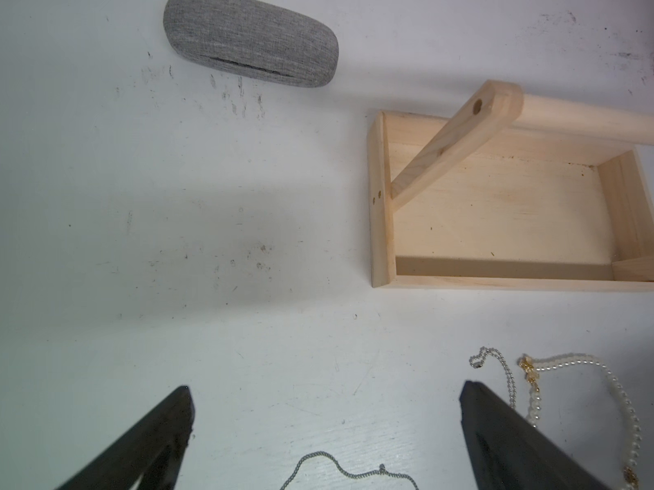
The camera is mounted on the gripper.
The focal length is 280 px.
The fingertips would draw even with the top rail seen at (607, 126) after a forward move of 9.2 cm.
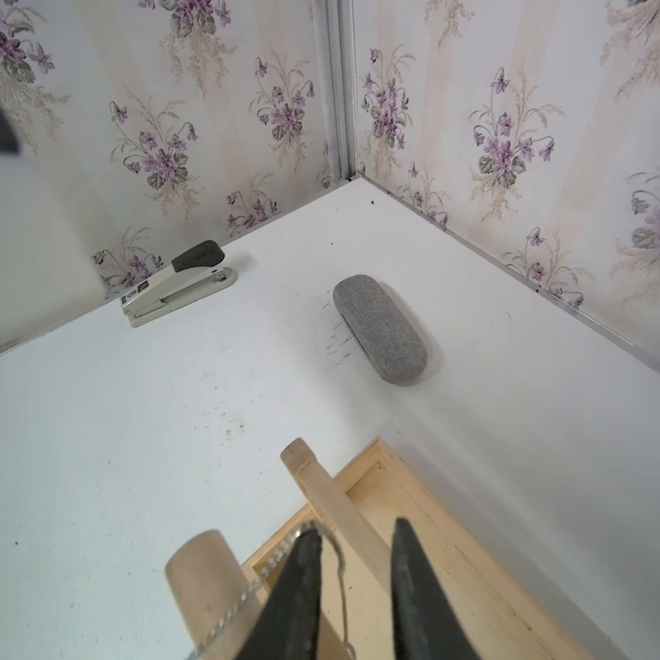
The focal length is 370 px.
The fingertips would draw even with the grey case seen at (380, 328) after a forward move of 32.2 cm.
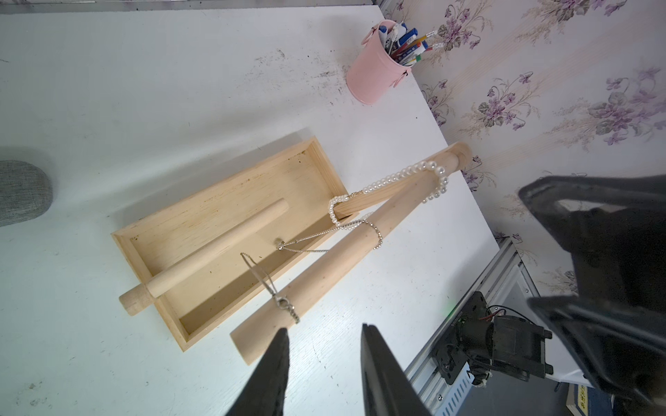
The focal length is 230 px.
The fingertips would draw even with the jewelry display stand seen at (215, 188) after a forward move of 23.4 cm.
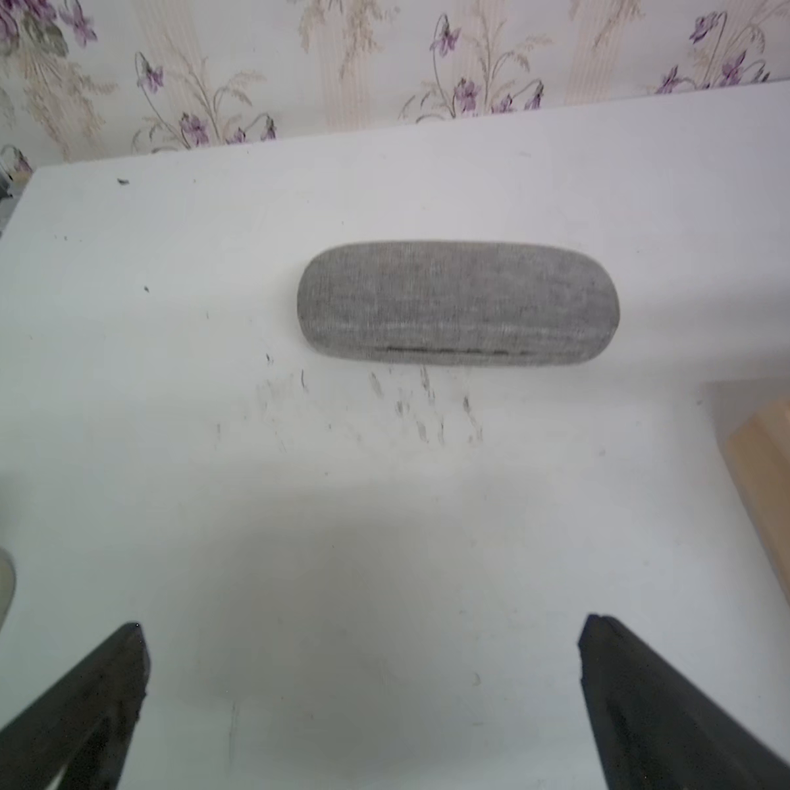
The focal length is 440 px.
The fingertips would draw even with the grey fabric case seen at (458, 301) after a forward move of 14.3 cm.
